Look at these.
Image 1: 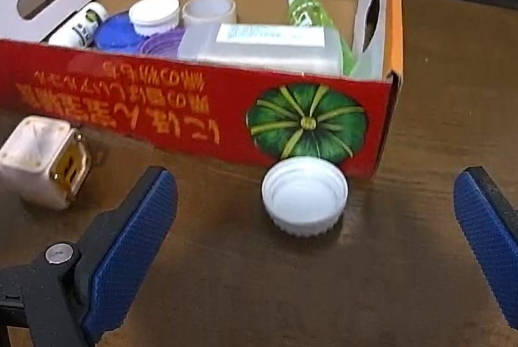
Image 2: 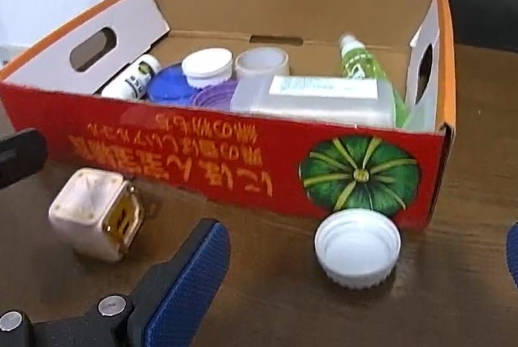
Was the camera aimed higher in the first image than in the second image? No
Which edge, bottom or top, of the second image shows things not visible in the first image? Top
